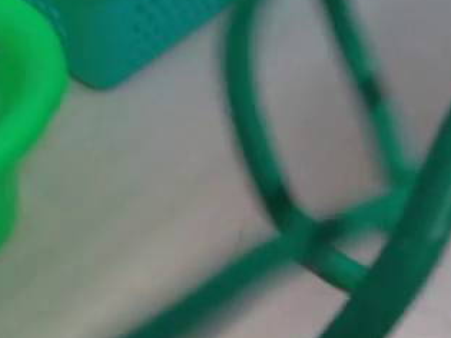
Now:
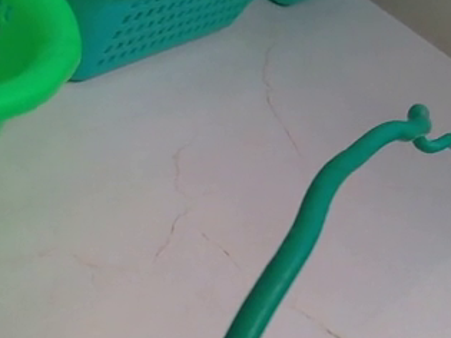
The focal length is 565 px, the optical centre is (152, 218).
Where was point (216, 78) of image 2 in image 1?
[273, 37]
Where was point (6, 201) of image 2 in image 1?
[50, 246]
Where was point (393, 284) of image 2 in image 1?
out of view
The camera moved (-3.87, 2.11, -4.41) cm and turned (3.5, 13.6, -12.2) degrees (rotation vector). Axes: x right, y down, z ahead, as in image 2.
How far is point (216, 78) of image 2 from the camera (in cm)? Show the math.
Match in image 1: (273, 37)
Lens distortion: small
Corrected for the turn = (273, 37) rotated by (-3.5, -13.6, 12.2) degrees = (167, 93)
Disparity in x = 167 − 216 = -49 px
Pixels from centre = 167 − 152 = 15 px
Depth = (focal length × move right − pixels from centre × move ahead) / disparity = (565 × (-3.87) − 15 × (-4.41)) / (-49) = (-2186.55 − (-66.15)) / (-49) = -2120.4 / (-49) = 43.3 cm
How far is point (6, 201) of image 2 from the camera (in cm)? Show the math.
Match in image 1: (50, 246)
Lens distortion: small
Corrected for the turn = (50, 246) rotated by (-3.5, -13.6, 12.2) degrees = (-105, 245)
Disparity in x = -105 − 6 = -111 px
Pixels from centre = -105 − 152 = -257 px
Depth = (focal length × move right − pixels from centre × move ahead) / disparity = (565 × (-3.87) − (-257) × (-4.41)) / (-111) = (-2186.55 − 1133.37) / (-111) = -3319.92 / (-111) = 29.9 cm
